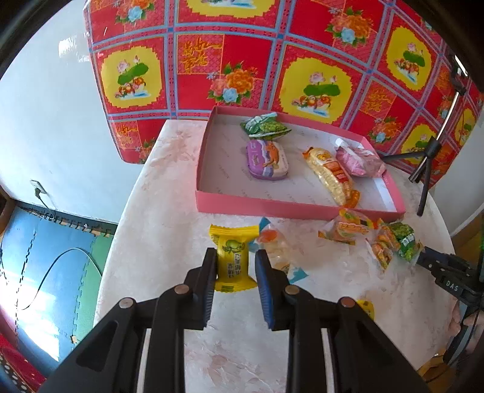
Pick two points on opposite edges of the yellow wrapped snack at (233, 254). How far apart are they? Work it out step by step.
Real size ≈ 4.1 cm
Opposite edges: (232, 292), (234, 227)
Apparent size = √((234 - 232)² + (292 - 227)²) = 65 px
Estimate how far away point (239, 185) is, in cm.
20.4
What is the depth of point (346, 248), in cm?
17.4
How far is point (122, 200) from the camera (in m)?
0.49
